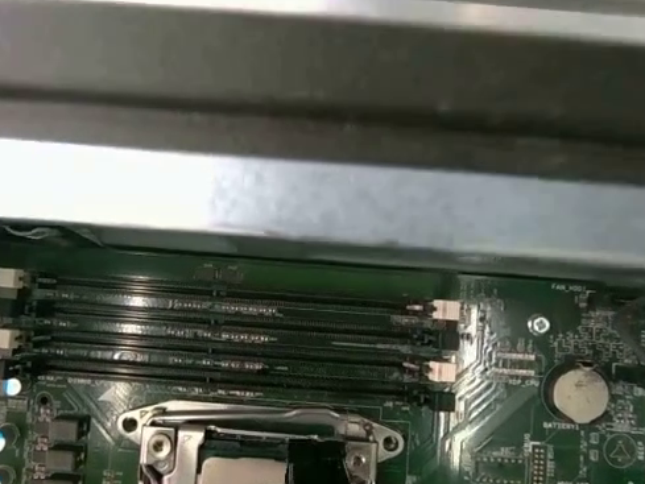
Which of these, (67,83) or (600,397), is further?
(600,397)

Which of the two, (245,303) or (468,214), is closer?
(468,214)

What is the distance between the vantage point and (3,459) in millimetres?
174

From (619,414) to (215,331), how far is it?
0.495 feet

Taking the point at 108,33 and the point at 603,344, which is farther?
the point at 603,344

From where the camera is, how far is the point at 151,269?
18.6 centimetres

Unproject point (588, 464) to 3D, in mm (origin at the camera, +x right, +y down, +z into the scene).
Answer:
(97, 81, 194)

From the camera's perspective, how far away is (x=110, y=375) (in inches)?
7.11

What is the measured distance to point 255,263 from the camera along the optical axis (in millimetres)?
189

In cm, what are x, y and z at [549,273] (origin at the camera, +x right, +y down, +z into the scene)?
(8.3, 1.2, 19.9)

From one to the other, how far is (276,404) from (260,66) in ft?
0.53

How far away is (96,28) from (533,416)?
197 mm

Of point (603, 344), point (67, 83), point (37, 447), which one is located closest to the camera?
point (67, 83)

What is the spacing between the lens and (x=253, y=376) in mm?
185

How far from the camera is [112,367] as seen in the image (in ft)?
0.59

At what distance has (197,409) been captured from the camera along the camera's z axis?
182 millimetres

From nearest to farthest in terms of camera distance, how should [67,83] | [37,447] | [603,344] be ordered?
[67,83] < [37,447] < [603,344]

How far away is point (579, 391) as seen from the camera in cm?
19.0

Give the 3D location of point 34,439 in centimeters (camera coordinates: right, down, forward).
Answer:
(-10.3, 7.1, 17.6)

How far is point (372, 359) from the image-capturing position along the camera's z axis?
0.19 metres

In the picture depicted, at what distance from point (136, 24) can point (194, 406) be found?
0.535 feet

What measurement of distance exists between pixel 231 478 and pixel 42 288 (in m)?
0.09

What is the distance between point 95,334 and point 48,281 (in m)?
0.03
